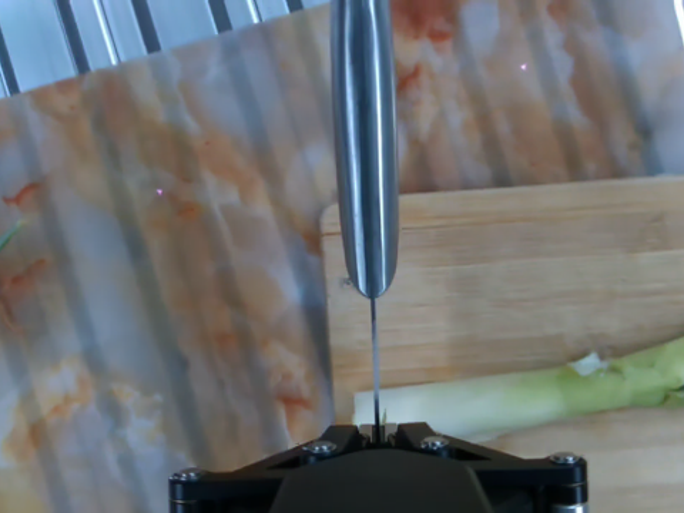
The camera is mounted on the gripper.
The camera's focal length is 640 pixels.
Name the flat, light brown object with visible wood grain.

It is a wooden cutting board.

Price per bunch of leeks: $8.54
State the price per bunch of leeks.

The price is $8.54 per bunch.

The surface at (261, 167) and the stalk @ (607, 378): distance? Measure in cm.

21.2 cm

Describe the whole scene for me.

A black gripper is holding a knife with a shiny metal handle above a wooden cutting board. A pale green and white stalk vegetable lies on the board. The surface underneath has a marbled orange, white and gray pattern, and there are metallic slats at the top left.

Give me the range from the camera to the surface at (651, 375). Measure in cm.

32.0 cm

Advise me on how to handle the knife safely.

Grip the handle, avoid the blade.

What's the distance from my viewpoint to the stalk @ (607, 378)? Measure in cm.

31.6 cm

